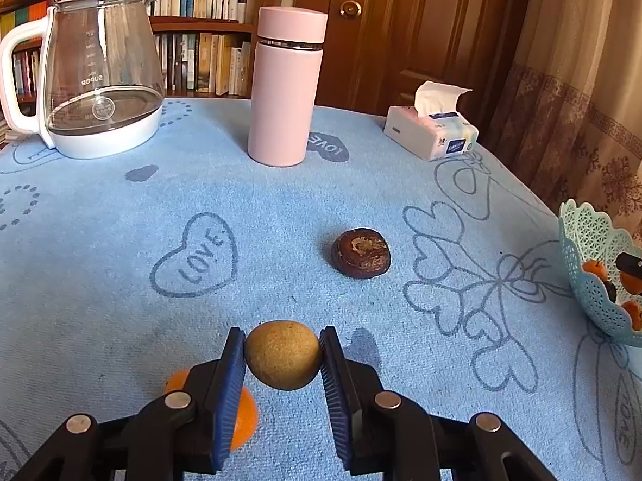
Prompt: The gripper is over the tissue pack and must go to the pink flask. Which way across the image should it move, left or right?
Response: left

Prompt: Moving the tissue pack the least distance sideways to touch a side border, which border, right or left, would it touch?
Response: right

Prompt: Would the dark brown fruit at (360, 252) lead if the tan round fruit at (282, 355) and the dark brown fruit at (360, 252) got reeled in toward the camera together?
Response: no

